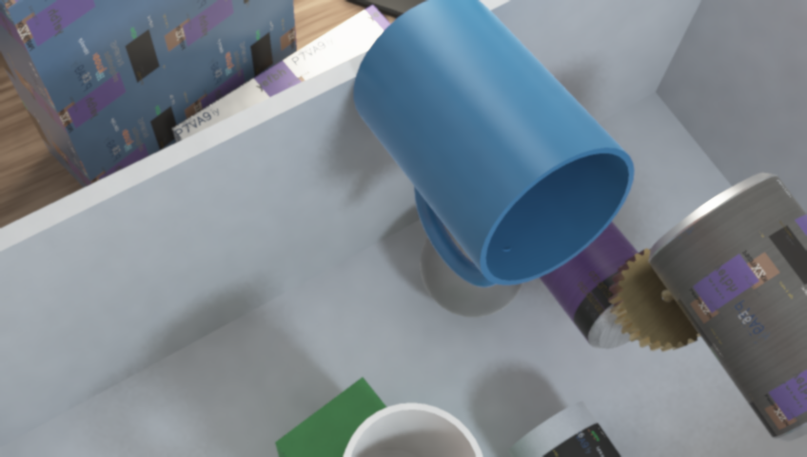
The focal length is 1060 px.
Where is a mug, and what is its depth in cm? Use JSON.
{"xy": [489, 144], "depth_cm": 44.1}
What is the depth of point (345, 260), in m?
0.69
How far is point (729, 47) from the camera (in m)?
0.66
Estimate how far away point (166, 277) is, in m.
0.56
